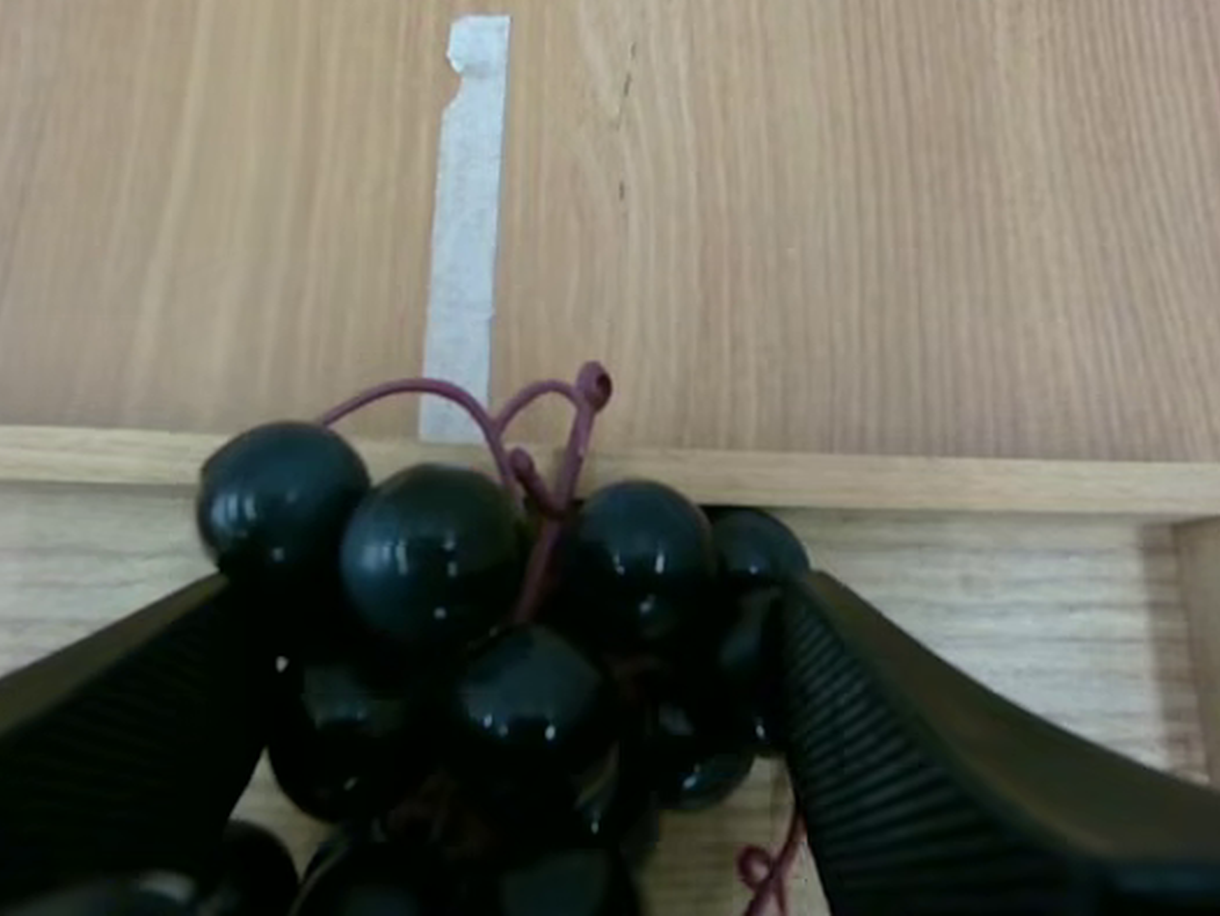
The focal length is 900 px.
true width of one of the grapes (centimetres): 2.1
